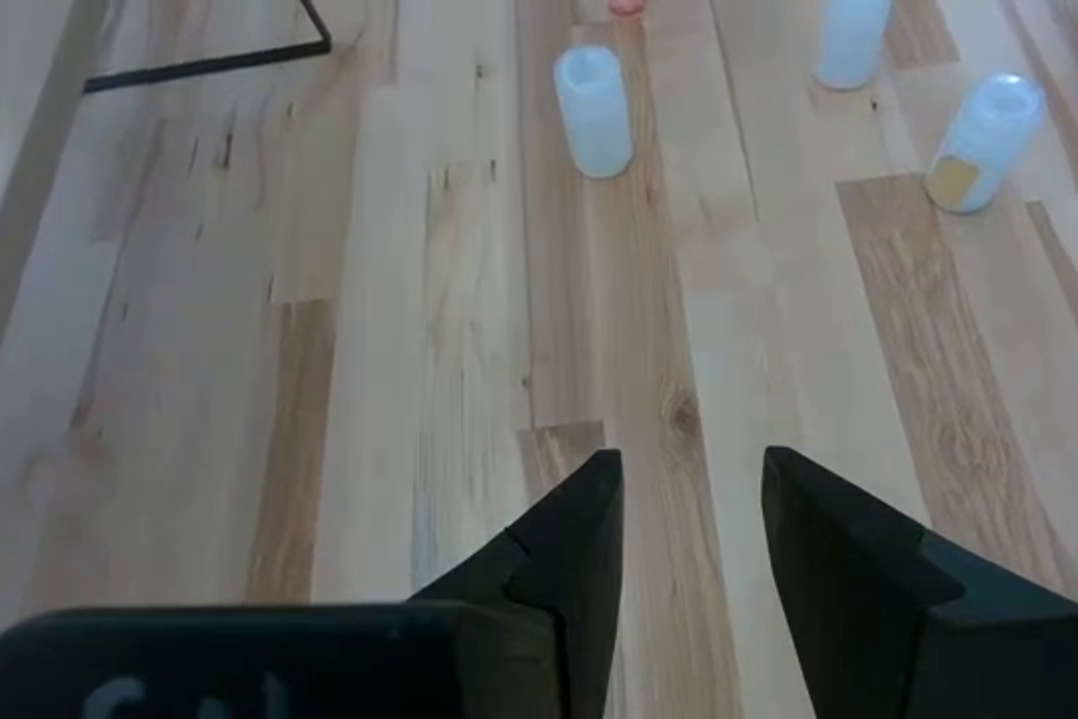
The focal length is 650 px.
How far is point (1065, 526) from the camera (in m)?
0.263
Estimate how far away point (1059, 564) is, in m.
0.257
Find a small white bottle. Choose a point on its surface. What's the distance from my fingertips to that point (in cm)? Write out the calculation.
Where the fingertips would meet: at (693, 481), depth ~ 11.0 cm
Small white bottle: at (1001, 116), depth ~ 27.5 cm
Forward = object depth - fingertip depth = 27.5 - 11.0 = 16.5 cm
Right of the fingertips ~ 14.8 cm
Down from the fingertips ~ -12.7 cm
Distance = sqrt(forward**2 + right**2 + down**2) = sqrt(16.5**2 + 14.8**2 + (-12.7)**2) = 25.5 cm
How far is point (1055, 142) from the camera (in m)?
0.341
